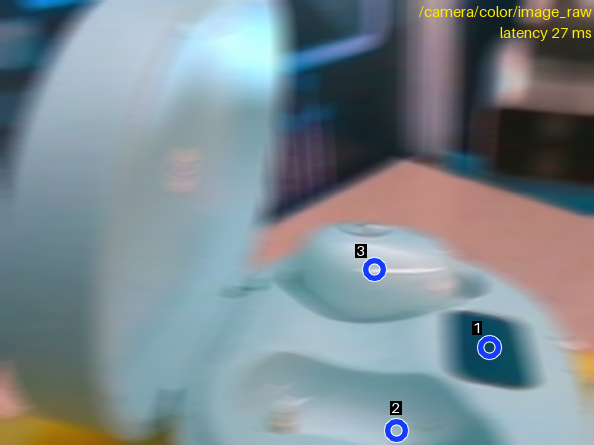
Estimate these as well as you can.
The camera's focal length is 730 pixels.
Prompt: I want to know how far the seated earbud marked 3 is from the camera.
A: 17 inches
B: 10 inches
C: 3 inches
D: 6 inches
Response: C

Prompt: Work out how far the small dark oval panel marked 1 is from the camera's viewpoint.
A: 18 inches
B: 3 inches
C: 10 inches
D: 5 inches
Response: B

